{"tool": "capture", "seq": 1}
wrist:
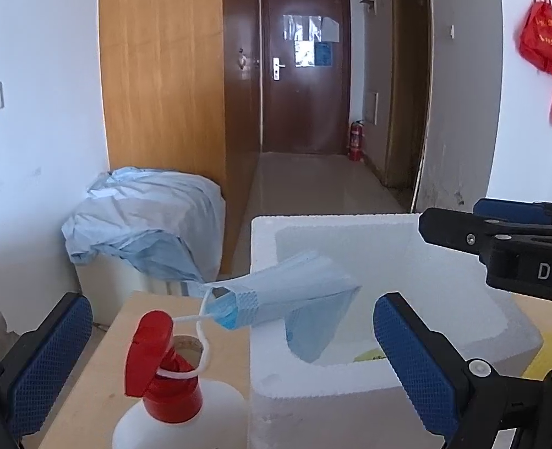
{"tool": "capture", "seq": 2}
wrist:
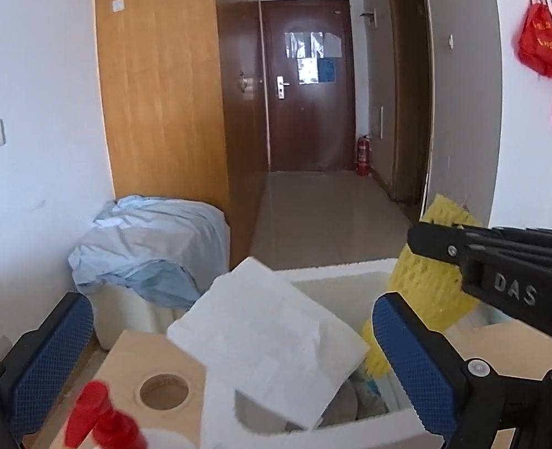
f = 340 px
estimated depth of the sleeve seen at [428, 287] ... 18.2 centimeters
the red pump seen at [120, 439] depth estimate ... 13.2 centimeters
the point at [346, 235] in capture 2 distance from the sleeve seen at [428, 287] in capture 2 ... 223.6 centimeters
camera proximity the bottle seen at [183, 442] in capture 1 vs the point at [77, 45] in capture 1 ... The bottle seen at [183, 442] in capture 1
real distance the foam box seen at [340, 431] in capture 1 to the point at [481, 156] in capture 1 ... 167.2 centimeters
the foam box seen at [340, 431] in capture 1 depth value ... 14.5 centimeters
